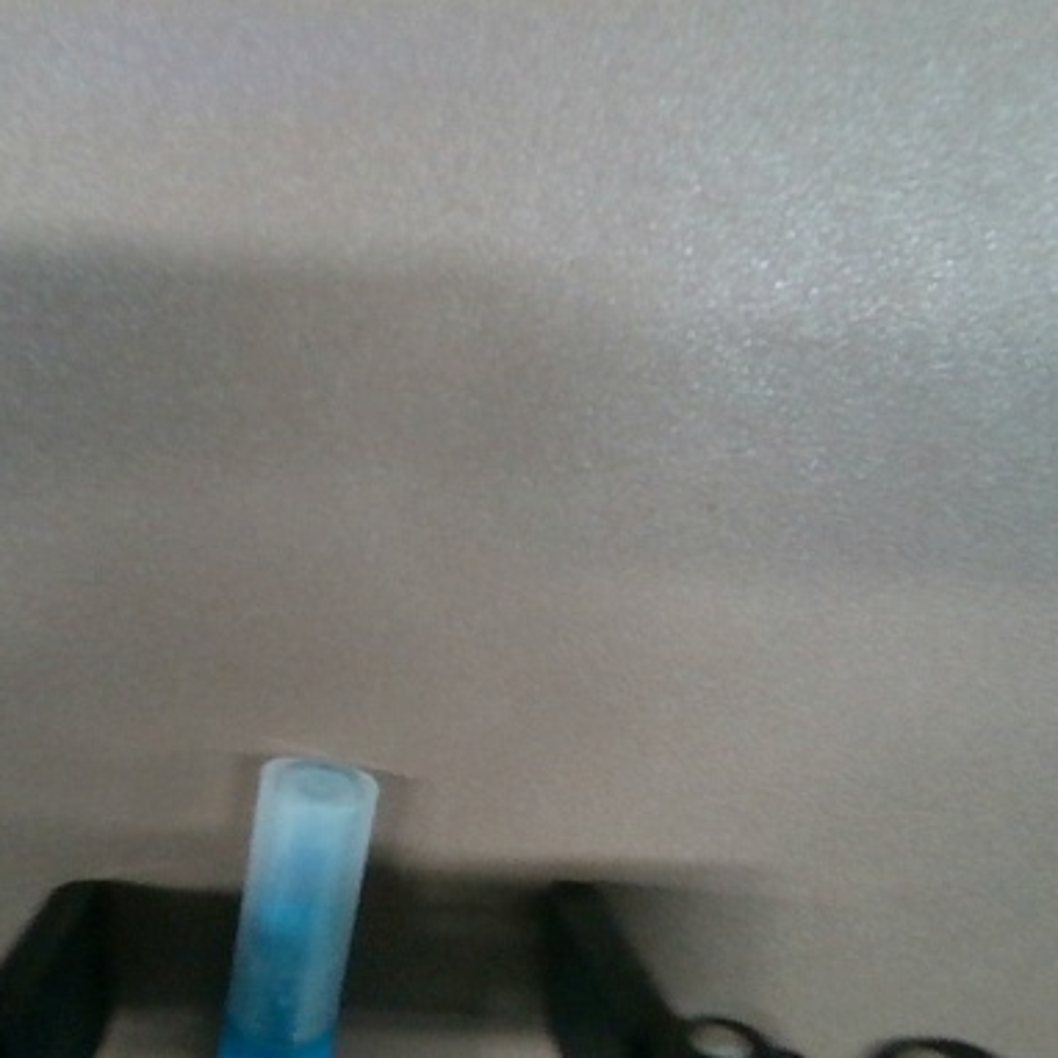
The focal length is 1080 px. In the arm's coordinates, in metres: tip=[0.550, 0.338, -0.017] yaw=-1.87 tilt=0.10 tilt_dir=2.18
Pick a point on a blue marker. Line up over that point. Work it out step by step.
Blue marker: at (297, 943)
Spot straight below the gripper: (329, 920)
Gap right in the picture ≈ -0.002 m
Gap up in the picture ≈ 0.010 m (measured in the arm's xy plane; from this camera angle, the point appears below the landing spot)
Picture right, in the arm's axes = (cos(yaw), sin(yaw)) = (cos(-1.87), sin(-1.87)) = (-0.295, -0.956)
Picture up, in the arm's axes = (-sin(yaw), cos(yaw)) = (0.956, -0.295)
Move = gap right · picture right + gap up · picture up = -0.002 · (-0.295, -0.956) + 0.010 · (0.956, -0.295) = (0.010, -0.001) m
Target = tip + move = (0.550, 0.338) + (0.010, -0.001) = (0.560, 0.337) m
Length of the move = √(0.010² + (-0.001)²) = 0.010 m
Lined up to begin with (within 0.02 m)? 0.010 < 0.02, so yes
